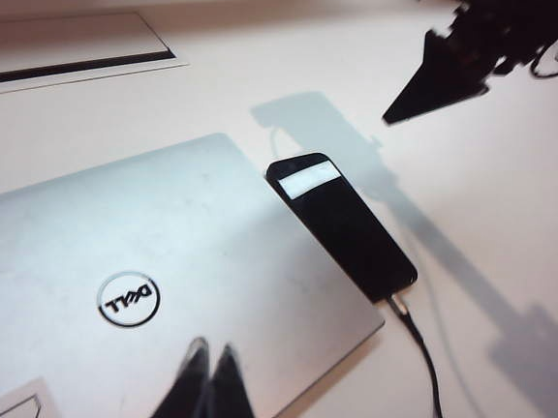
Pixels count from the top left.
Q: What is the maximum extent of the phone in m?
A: Maybe 0.161 m.
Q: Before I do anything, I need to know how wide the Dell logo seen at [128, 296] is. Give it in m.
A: The Dell logo seen at [128, 296]: about 0.039 m.
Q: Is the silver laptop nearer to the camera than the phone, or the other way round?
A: It looks like the silver laptop is nearer.
